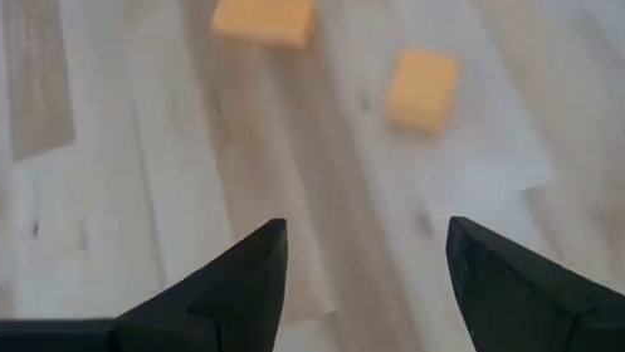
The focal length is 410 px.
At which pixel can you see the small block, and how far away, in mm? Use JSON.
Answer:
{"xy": [423, 89], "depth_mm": 196}

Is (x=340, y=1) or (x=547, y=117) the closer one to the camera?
(x=547, y=117)

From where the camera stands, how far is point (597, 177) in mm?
197

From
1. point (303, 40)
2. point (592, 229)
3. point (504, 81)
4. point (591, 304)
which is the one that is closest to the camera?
point (591, 304)

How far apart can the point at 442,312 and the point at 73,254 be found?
0.684 ft

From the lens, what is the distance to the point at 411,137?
0.222 meters

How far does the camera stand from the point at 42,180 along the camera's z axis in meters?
0.262

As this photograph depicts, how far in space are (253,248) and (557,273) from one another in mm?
58

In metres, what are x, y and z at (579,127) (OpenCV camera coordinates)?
(0.139, -0.025, 0.205)

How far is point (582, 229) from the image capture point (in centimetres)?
19.3

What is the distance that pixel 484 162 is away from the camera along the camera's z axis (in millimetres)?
210

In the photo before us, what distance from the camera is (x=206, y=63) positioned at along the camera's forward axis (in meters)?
0.260

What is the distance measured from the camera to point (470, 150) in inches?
8.41

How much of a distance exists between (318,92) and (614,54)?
163 mm

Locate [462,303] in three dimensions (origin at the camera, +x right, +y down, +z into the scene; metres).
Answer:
(0.035, 0.030, 0.094)

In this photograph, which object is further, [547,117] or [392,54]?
[392,54]

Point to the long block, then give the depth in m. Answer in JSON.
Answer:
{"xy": [262, 13], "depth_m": 0.245}

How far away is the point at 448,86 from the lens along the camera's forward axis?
19.4 centimetres

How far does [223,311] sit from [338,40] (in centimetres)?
21.2
